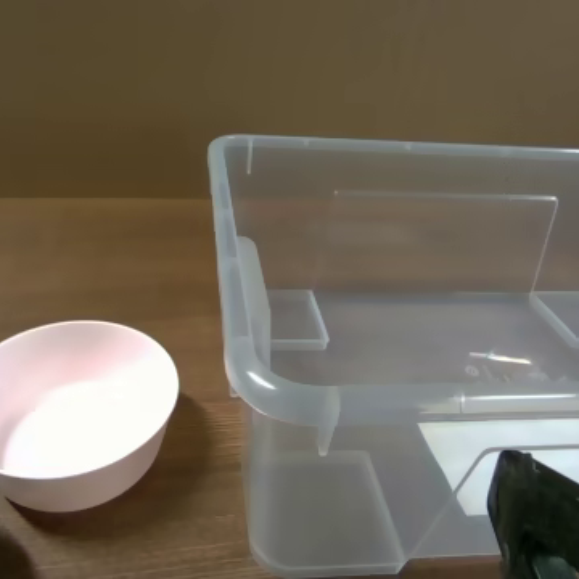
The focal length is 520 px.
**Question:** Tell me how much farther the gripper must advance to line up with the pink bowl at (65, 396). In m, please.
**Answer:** Something like 0.20 m.

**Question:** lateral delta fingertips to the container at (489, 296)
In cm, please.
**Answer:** For the container at (489, 296): 22 cm right.

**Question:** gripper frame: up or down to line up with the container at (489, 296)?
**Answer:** In the tool frame, the vertical direction toward the container at (489, 296) is down.

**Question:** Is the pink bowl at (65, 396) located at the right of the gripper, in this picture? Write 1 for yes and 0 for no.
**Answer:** 0

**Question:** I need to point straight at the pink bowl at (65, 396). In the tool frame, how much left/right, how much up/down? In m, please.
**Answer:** The gripper should go 0.11 m left and 0.13 m down.

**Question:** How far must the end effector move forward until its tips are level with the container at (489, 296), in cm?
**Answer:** It's 34 cm.

